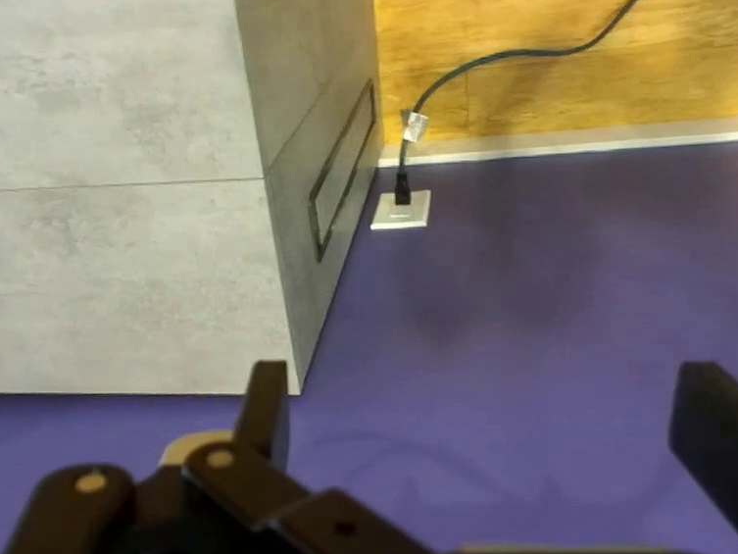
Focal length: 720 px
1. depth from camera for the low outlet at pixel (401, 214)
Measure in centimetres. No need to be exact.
108cm.
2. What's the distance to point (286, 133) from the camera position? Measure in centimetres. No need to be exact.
65cm.
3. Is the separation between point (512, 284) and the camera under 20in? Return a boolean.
False
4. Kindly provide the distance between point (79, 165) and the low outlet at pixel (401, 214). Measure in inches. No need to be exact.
22in.
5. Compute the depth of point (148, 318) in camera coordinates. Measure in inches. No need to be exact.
26in.
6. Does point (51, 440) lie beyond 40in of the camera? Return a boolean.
False
